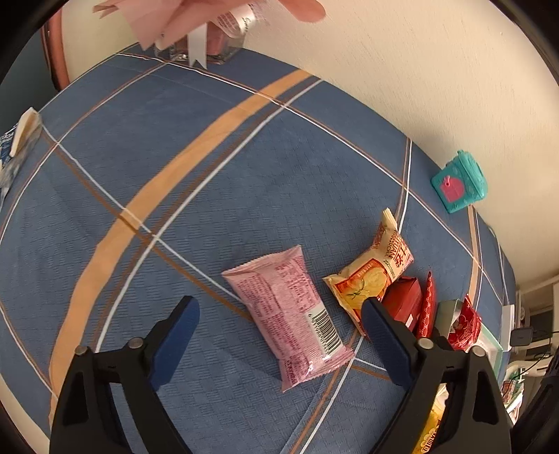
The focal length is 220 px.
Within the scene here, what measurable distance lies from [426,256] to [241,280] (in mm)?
230

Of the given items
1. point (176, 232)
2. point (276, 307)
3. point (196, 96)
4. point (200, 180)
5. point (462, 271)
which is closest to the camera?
point (276, 307)

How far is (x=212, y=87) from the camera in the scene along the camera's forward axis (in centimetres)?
23.1

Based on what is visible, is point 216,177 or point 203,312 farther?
point 216,177

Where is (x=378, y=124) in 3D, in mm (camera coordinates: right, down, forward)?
(171, -199, 300)

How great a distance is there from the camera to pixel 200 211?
0.573 ft

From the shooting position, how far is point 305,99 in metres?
0.266

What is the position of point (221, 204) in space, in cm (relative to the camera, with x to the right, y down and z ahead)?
(-4.9, -3.1, 18.1)

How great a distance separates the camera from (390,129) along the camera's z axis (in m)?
0.306

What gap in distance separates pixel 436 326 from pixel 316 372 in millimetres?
180

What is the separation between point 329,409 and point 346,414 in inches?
0.88

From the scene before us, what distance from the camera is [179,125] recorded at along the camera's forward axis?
0.197m

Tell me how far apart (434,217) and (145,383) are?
0.358 m

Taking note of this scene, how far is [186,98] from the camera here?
214 millimetres

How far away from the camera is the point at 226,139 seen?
205mm

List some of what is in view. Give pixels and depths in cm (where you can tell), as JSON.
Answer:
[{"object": "pink snack packet", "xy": [290, 314], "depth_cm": 13.3}, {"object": "blue-white packet", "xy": [14, 154]}]

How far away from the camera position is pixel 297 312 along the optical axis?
13.4cm

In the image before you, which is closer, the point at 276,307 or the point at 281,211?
the point at 276,307
